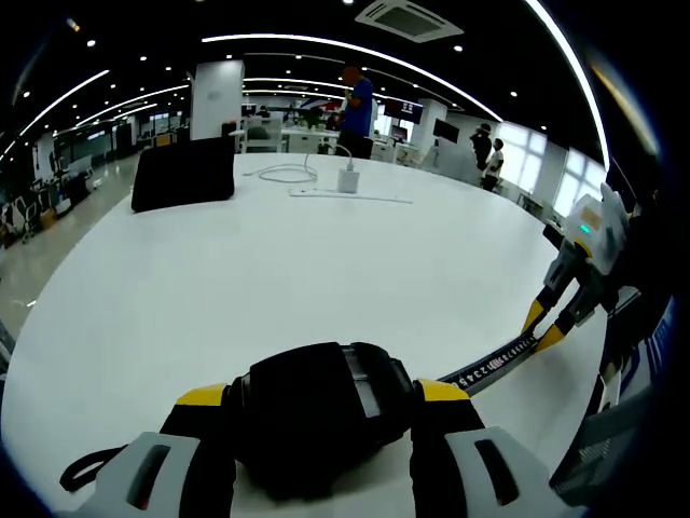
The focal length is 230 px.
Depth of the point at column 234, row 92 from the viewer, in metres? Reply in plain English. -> Looking through the camera, the point at column 234, row 92 is about 3.729 metres away.
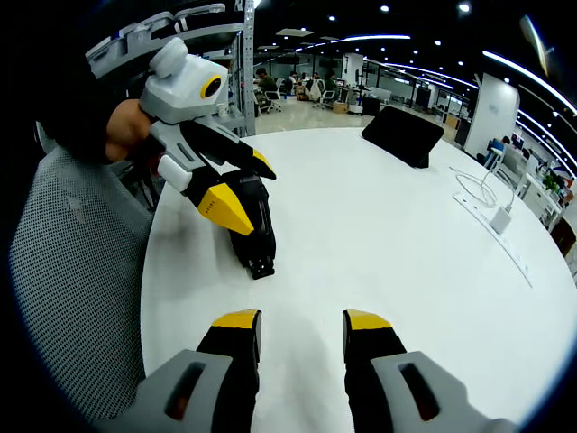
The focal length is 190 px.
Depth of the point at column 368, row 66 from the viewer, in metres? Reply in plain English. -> Looking through the camera, the point at column 368, row 66 is about 4.169 metres away.
